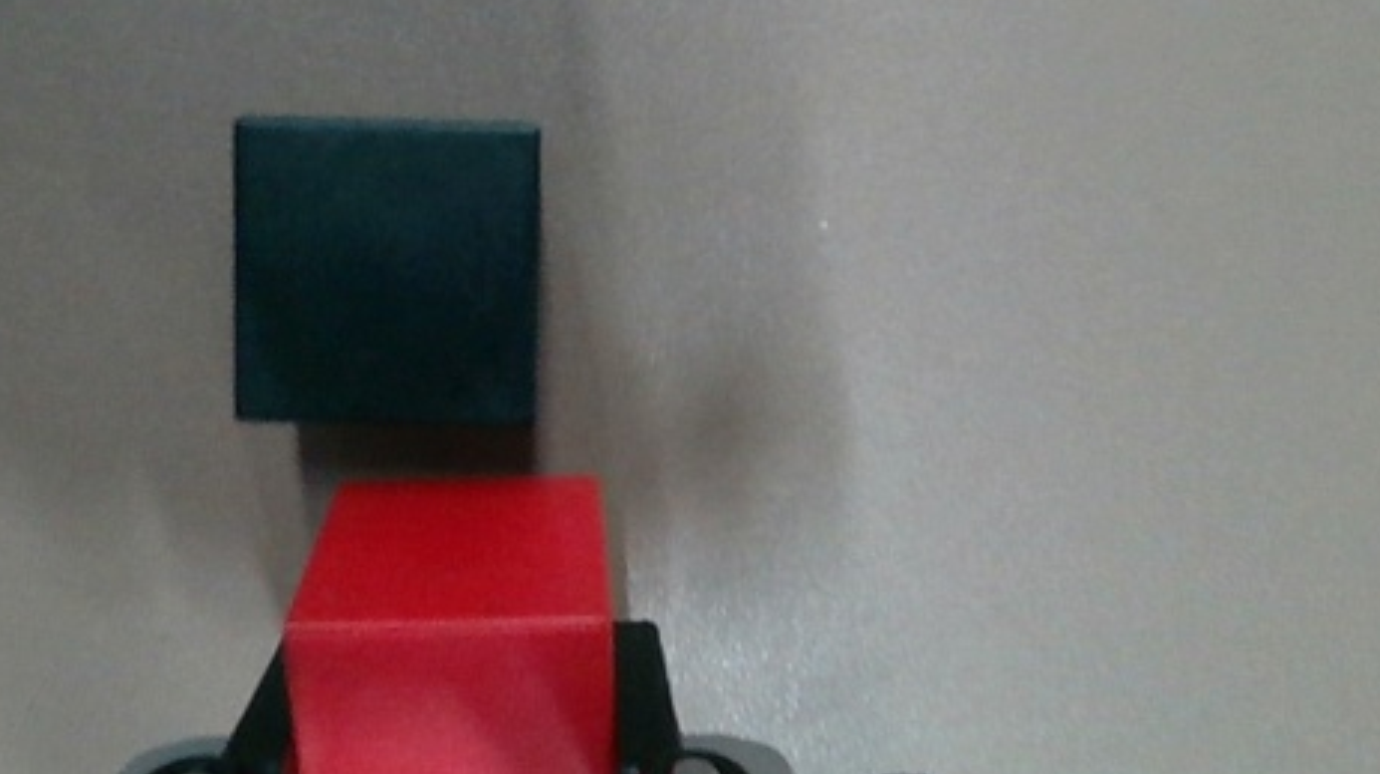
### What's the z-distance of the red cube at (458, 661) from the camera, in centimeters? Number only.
12.0

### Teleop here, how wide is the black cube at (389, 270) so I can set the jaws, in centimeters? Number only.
3.6

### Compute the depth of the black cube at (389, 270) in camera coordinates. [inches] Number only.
5.4

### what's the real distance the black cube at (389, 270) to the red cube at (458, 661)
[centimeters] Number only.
4.5

